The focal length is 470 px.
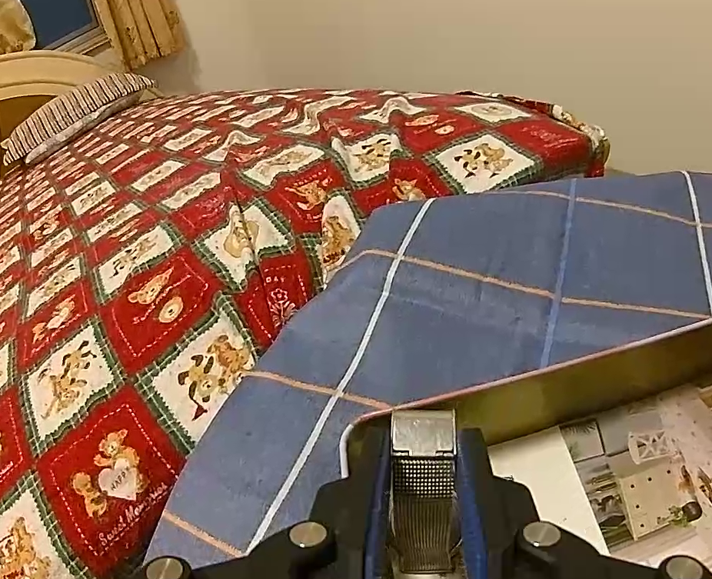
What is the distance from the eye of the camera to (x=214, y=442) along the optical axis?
219mm

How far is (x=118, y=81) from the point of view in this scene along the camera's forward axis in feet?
5.016

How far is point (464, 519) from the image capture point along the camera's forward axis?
0.281ft

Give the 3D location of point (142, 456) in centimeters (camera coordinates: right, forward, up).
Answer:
(-12.6, 24.1, -9.2)

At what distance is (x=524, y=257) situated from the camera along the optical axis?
0.261 metres

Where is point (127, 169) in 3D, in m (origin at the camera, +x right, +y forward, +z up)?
(-0.406, 0.746, 0.213)

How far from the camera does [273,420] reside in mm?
220

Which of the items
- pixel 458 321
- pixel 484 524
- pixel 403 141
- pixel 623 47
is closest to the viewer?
pixel 484 524

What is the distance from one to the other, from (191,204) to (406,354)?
1.053 feet

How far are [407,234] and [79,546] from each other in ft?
0.889

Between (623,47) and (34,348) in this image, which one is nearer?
(34,348)

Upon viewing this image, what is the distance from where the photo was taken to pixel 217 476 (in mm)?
203

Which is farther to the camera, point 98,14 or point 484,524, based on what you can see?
point 98,14

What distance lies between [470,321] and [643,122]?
1245mm

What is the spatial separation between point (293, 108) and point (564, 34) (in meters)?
0.928

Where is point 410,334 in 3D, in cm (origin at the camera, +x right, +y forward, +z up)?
(2.8, 24.1, -2.3)

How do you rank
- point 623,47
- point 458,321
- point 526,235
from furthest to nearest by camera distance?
point 623,47 → point 526,235 → point 458,321

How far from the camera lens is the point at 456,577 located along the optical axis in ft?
0.478

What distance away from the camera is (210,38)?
77.97 inches

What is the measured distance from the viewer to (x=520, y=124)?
18.34 inches

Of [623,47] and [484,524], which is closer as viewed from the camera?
[484,524]

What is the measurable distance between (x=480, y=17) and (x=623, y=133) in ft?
1.893

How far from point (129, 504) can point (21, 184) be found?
1368mm
